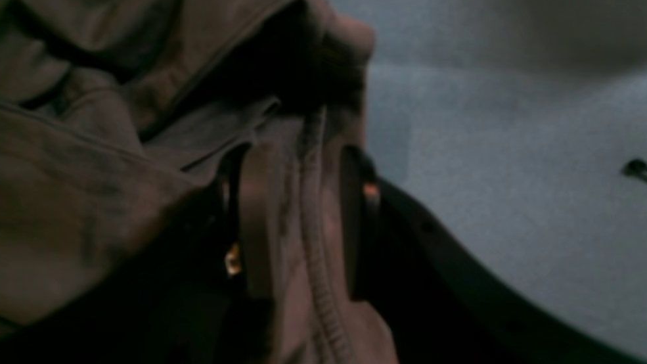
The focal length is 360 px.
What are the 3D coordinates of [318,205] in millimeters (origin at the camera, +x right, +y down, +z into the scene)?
(-2, 10, 159)

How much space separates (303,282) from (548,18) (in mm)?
160

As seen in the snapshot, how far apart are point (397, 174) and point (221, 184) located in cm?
9.4

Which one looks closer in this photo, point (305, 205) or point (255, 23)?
point (255, 23)

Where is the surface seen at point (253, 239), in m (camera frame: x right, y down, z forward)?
(-0.017, 0.014, 0.085)

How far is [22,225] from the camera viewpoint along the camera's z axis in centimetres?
12.2

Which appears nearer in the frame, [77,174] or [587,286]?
[77,174]

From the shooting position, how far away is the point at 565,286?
16.8 centimetres

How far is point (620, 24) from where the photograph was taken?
6.58 inches

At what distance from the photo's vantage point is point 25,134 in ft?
0.374

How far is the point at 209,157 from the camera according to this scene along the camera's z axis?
0.483 feet

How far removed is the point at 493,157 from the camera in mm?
165

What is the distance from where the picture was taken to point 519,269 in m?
0.167

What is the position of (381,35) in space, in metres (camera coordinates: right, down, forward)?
(0.025, -0.064, 0.162)

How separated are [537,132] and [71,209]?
0.192 metres

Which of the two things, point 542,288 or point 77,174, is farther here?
point 542,288

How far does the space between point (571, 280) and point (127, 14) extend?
0.705ft

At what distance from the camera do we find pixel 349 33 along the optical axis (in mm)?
120

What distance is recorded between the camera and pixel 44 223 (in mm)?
122

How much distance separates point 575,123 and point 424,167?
71 millimetres

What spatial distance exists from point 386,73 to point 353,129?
3.0 centimetres
